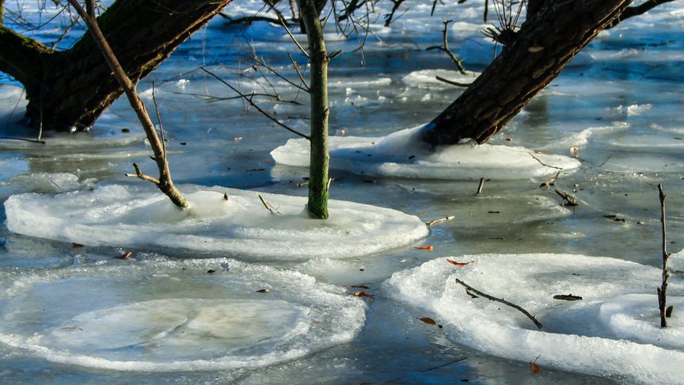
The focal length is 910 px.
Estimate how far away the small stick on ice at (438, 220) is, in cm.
512.9
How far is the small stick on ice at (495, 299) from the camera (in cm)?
366.0
